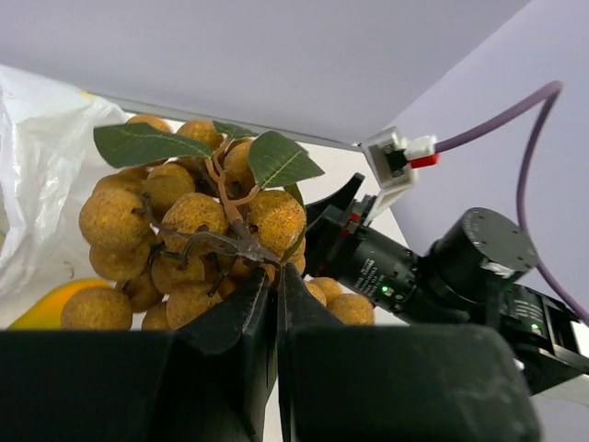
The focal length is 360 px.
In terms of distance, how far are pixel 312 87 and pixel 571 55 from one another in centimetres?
50.5

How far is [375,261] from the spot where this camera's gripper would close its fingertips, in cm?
15.4

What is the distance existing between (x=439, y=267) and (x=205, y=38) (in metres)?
0.505

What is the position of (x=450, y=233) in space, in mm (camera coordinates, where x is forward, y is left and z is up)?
(258, -115, -5)

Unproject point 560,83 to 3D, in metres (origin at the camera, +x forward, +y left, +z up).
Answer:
(0.700, -0.532, 0.282)

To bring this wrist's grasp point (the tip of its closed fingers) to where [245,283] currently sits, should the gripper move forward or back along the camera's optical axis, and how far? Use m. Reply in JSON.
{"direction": "back", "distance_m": 0.033}

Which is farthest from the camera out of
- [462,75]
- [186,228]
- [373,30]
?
[462,75]

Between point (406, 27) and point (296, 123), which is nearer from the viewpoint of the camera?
point (406, 27)

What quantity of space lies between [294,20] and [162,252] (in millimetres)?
567

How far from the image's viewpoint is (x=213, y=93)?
2.222ft

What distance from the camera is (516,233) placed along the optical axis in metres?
0.256

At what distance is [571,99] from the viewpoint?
27.37 inches

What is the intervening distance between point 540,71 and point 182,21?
70.5 centimetres

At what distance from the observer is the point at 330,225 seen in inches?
10.17

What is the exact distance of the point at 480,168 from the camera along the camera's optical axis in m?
0.835

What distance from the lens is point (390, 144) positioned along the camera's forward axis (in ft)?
0.848

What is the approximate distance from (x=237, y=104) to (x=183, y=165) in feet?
2.010

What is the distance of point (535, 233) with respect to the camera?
0.758 meters

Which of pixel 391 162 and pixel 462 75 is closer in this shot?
pixel 391 162

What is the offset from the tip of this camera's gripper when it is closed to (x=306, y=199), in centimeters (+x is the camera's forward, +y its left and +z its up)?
(63.0, -4.0, 7.5)

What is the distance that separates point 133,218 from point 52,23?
491mm

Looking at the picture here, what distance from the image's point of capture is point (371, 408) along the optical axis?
0.033 metres

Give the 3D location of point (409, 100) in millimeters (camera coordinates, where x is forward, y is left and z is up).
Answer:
(931, -310, 327)

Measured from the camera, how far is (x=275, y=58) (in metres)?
0.650

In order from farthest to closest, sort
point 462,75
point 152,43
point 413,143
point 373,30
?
point 462,75
point 373,30
point 152,43
point 413,143

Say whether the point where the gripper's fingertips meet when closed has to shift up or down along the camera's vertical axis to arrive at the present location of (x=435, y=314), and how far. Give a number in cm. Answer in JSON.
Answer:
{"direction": "down", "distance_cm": 5.2}

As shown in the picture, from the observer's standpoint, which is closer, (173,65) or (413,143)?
(413,143)
